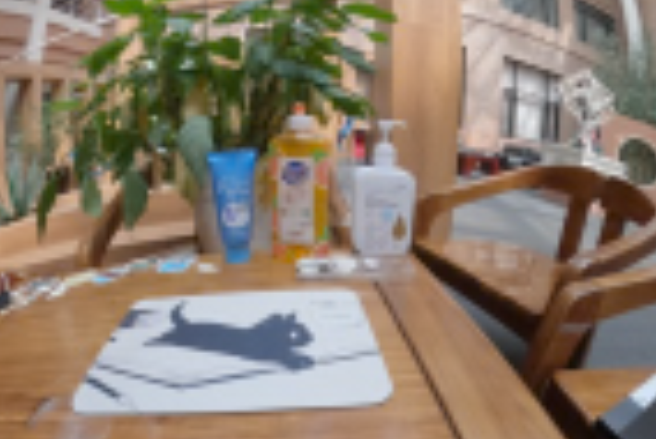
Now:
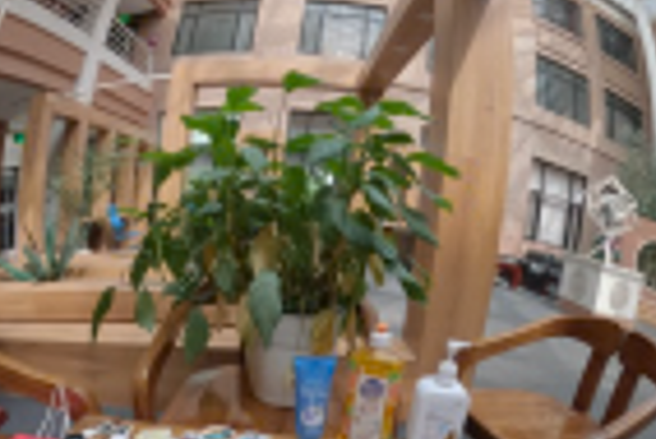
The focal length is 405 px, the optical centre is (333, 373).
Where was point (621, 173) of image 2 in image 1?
[596, 71]
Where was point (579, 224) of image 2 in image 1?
[557, 121]
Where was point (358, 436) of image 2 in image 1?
[288, 232]
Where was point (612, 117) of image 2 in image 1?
[583, 23]
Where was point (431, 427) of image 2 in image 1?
[374, 215]
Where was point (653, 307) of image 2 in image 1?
hidden
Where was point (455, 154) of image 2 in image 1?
[403, 23]
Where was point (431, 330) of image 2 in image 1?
hidden
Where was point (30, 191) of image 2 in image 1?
out of view
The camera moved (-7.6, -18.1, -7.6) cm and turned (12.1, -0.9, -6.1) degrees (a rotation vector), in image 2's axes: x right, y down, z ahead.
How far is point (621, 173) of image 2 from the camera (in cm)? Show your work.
In image 1: (596, 71)
Lens distortion: too large to triangulate
Estimated depth ~ 614.7 cm
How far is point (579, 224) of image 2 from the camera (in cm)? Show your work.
In image 1: (557, 121)
Lens distortion: too large to triangulate
Estimated depth ~ 680.5 cm
